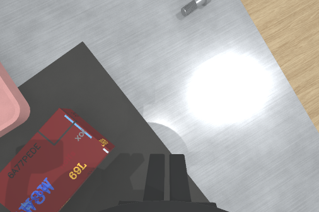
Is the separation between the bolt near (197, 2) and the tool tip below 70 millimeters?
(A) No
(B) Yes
A
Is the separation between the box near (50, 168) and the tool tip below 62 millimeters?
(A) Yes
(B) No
B
